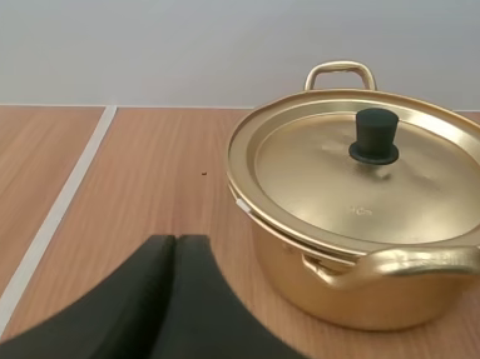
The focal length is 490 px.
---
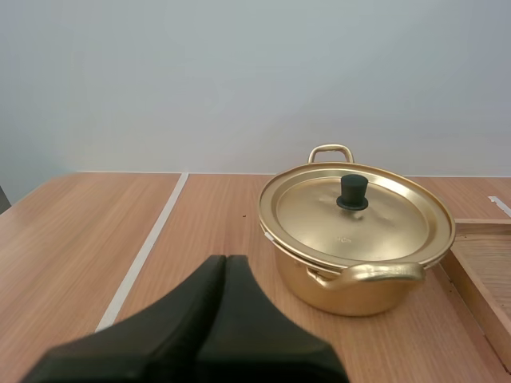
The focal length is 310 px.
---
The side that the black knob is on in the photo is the right.
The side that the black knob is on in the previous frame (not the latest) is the right.
